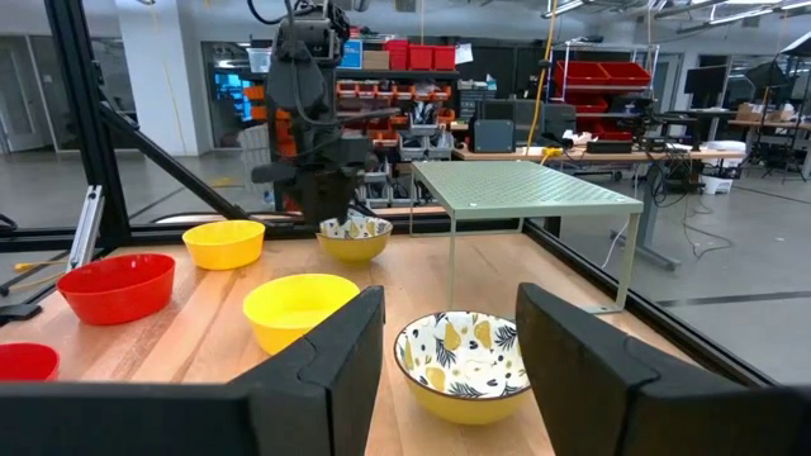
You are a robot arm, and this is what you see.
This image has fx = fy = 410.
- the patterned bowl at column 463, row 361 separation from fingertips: 28 cm
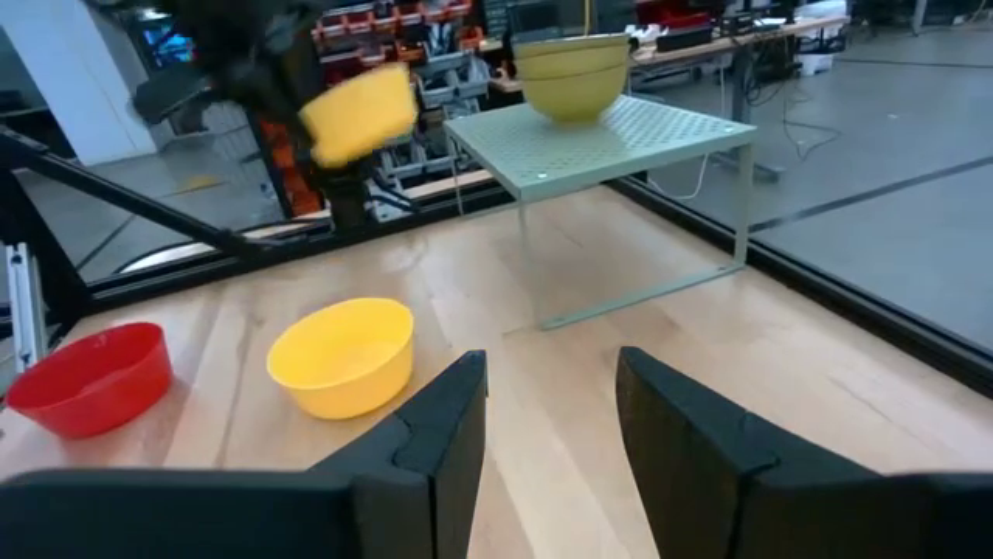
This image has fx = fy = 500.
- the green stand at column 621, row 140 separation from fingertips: 39 cm
